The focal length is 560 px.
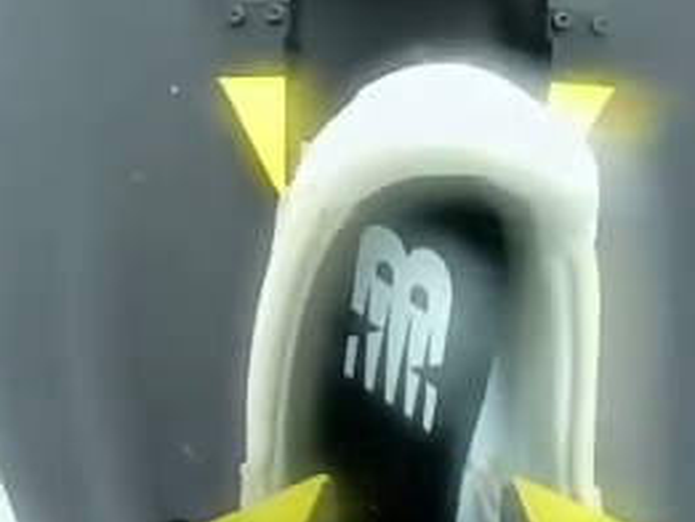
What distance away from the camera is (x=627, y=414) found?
0.20m

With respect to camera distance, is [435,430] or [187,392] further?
[187,392]

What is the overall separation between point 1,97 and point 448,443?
214mm

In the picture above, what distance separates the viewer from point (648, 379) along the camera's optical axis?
0.646ft

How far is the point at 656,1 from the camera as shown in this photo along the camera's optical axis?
18.5cm

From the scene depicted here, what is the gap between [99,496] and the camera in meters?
0.20

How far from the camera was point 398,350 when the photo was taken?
6.27 inches

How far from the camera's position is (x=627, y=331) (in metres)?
0.20

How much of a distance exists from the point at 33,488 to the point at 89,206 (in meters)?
0.12

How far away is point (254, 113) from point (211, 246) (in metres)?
0.06

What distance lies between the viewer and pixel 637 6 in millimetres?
186

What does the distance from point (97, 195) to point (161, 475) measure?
10.9cm

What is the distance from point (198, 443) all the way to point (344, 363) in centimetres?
7.9

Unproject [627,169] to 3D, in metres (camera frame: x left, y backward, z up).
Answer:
(-0.104, -0.191, 0.036)

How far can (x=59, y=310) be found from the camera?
0.649ft

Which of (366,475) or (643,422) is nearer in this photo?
(366,475)

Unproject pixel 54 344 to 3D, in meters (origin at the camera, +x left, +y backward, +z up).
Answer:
(0.116, -0.199, -0.031)

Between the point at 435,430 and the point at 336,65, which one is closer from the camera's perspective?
the point at 435,430

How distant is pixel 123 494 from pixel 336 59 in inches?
7.33

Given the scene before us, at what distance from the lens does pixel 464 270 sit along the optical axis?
15.6 centimetres

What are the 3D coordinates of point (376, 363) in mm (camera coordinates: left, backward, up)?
(-8, -160, -29)
